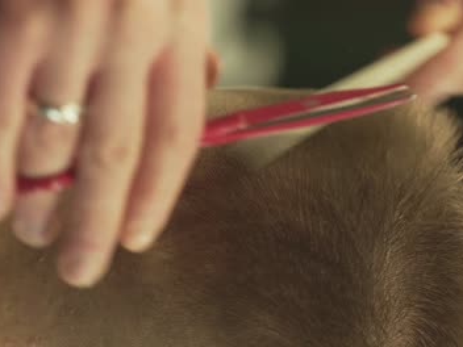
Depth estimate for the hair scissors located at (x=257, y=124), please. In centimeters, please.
39 cm from the camera.
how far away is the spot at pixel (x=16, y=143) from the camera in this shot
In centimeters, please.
I'd say 35 cm.
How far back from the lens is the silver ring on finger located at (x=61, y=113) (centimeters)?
I'd estimate 34 cm.
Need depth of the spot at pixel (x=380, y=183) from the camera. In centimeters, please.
Estimated at 44 cm.
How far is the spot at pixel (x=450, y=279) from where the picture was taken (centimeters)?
The spot at pixel (x=450, y=279) sits about 44 cm away.
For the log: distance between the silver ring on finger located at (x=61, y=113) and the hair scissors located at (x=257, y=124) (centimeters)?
Estimated: 8 cm.
